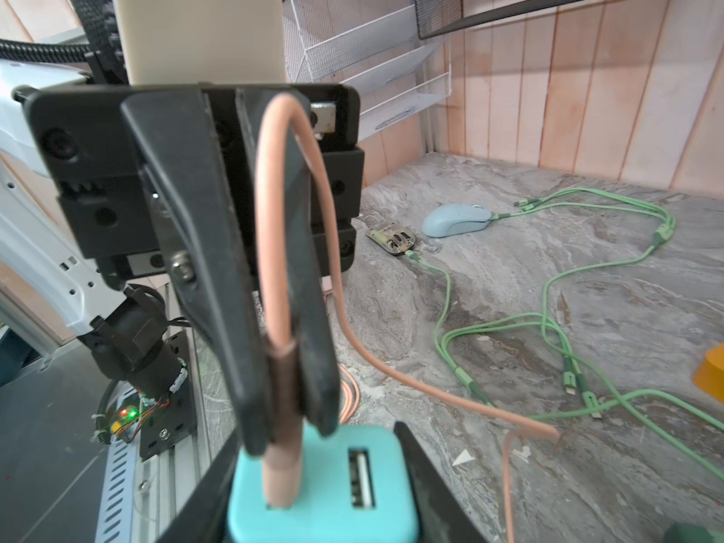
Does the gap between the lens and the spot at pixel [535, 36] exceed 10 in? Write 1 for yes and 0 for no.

1

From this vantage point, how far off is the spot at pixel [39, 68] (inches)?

6.8 in

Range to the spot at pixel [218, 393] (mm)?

397 mm

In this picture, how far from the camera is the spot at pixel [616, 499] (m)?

0.253 m

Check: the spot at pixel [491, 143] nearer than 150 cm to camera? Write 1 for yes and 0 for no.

1

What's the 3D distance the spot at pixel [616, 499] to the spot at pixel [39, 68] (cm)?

49.6 cm

